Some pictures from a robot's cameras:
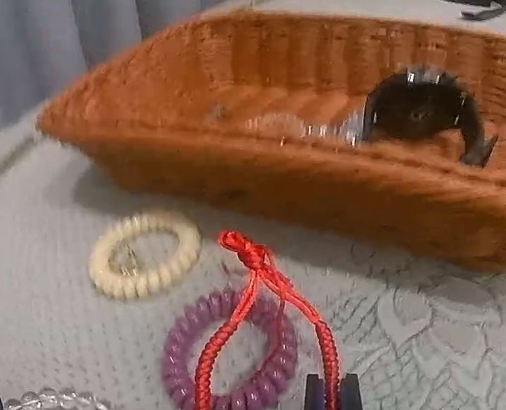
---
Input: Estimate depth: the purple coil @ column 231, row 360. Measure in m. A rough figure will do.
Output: 0.16
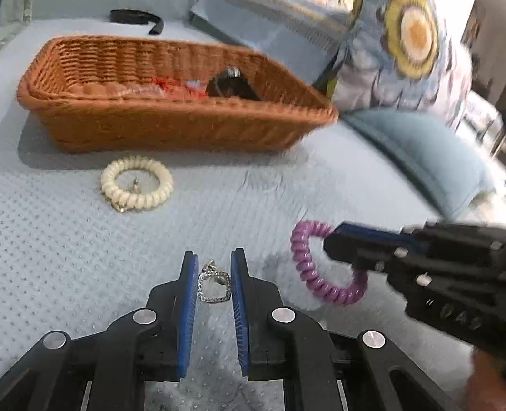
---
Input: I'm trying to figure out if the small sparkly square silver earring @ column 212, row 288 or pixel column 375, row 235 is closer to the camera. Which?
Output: small sparkly square silver earring @ column 212, row 288
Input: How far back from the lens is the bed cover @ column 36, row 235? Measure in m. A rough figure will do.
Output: 0.14
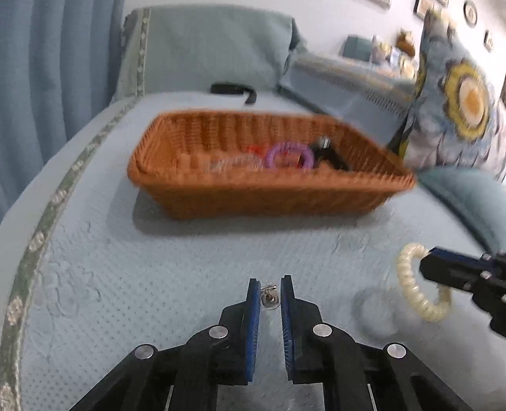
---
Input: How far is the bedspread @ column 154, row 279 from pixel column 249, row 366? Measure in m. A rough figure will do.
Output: 0.13
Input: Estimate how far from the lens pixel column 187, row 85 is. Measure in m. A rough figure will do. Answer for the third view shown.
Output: 0.93
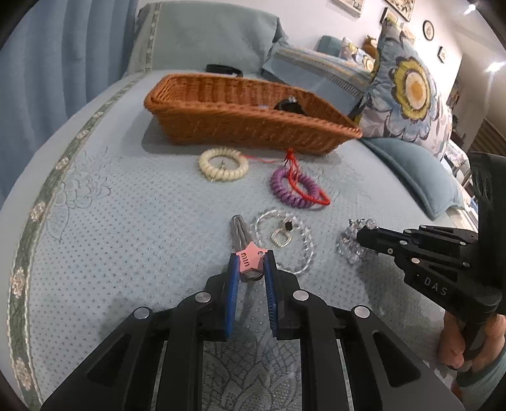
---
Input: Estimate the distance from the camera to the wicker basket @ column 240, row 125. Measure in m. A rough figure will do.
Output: 0.21
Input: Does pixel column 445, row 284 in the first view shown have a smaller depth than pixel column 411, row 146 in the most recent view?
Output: Yep.
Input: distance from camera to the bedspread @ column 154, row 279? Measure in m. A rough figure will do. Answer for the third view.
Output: 0.17
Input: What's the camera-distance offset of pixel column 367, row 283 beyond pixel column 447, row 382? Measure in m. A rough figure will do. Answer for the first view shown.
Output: 0.04
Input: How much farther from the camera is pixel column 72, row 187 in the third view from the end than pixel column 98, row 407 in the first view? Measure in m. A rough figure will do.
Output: 0.03
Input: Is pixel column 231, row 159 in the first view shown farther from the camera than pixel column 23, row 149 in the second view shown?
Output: Nope.
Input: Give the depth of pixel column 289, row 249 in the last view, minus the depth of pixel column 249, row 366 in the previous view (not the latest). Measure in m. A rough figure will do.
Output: 0.09
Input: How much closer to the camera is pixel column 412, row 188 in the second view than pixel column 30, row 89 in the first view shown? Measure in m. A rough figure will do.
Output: 0.22
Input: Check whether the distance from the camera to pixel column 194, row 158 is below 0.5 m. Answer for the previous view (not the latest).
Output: Yep.
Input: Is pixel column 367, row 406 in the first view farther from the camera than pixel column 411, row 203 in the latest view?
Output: Nope.
